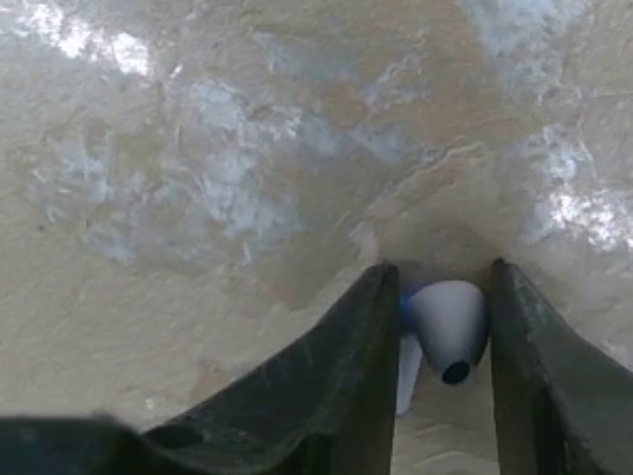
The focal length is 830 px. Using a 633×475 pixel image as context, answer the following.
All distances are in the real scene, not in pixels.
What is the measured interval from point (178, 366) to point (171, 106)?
0.051 m

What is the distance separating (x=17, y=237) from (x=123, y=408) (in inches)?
1.53

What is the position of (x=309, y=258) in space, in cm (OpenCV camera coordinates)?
(-0.1, 0.4, 15.2)

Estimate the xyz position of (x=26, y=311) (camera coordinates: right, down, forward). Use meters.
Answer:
(-0.052, 0.013, 0.163)

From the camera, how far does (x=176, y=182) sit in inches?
5.87

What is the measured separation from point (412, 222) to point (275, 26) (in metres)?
0.041

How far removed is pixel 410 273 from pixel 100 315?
0.189 ft

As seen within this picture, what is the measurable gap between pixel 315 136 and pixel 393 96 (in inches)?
0.59

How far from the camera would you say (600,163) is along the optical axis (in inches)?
5.45

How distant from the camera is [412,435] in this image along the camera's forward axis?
16.5 cm

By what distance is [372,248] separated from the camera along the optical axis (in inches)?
5.90

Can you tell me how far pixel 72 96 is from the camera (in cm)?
14.5

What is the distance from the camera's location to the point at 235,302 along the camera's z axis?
6.20 inches

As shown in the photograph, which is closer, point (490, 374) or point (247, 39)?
point (247, 39)

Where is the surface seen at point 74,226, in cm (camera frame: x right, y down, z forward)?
(-4.2, -0.2, 15.5)

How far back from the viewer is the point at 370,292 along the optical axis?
127mm

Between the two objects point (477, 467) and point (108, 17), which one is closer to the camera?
point (108, 17)

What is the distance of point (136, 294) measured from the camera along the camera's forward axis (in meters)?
0.159

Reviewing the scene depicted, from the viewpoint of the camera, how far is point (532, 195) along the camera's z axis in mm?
142

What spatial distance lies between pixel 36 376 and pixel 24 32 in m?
0.066
